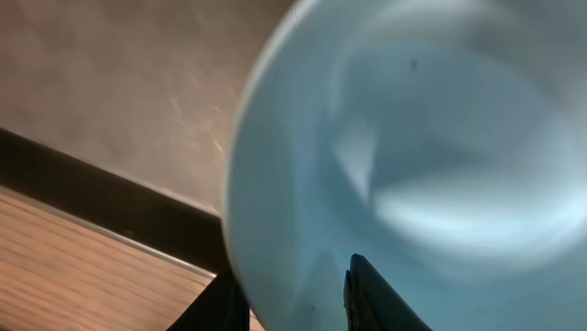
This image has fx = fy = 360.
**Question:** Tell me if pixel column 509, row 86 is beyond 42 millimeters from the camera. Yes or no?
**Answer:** Yes.

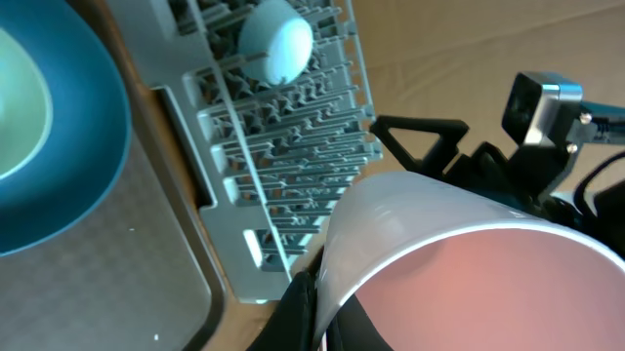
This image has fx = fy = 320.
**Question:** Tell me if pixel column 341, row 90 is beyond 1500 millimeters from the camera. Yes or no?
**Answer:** No.

